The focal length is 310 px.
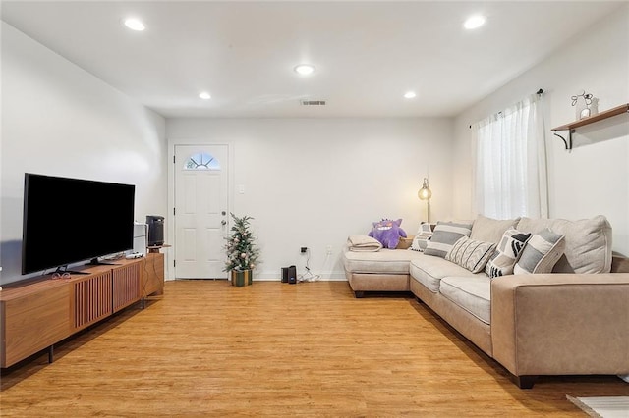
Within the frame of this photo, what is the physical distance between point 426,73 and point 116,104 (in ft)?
11.4

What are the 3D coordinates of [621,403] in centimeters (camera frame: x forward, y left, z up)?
(168, -167, -106)

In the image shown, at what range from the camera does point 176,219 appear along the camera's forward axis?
15.6 ft

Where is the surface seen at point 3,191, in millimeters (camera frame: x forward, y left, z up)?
(2273, 2292, 127)

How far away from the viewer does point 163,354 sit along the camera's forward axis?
230 cm

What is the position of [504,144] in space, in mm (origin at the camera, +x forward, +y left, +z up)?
(3463, -2135, 723)

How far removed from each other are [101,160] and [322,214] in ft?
9.54

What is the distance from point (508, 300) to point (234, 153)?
4.06 m

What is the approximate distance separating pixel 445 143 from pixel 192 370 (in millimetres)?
4522

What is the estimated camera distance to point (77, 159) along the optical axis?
296cm

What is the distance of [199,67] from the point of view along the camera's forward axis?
302cm

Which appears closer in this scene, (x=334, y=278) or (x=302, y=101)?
(x=302, y=101)

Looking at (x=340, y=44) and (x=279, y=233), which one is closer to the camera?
(x=340, y=44)

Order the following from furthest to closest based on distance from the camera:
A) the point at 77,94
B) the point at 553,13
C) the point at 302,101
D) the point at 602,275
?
1. the point at 302,101
2. the point at 77,94
3. the point at 553,13
4. the point at 602,275

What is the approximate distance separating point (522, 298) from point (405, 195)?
10.3ft

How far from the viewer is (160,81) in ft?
11.0

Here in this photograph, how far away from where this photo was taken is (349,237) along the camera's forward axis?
4426mm

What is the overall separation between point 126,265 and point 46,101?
159 cm

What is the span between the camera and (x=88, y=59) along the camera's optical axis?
2.85 metres

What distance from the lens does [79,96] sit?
301 centimetres

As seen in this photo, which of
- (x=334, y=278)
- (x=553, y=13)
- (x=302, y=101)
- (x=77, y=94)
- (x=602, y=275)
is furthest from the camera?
(x=334, y=278)

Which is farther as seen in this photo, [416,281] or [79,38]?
[416,281]

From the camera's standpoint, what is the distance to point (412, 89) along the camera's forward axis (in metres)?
3.64
